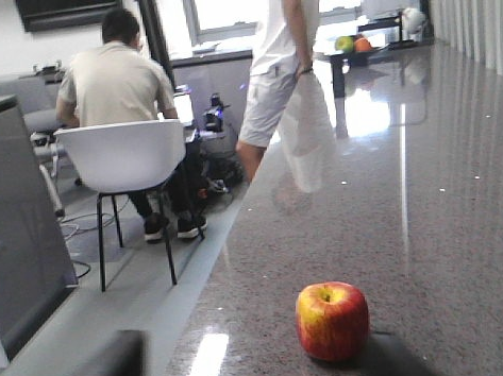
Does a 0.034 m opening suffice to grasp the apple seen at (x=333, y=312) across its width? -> no
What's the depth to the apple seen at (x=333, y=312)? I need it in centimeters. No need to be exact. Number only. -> 47
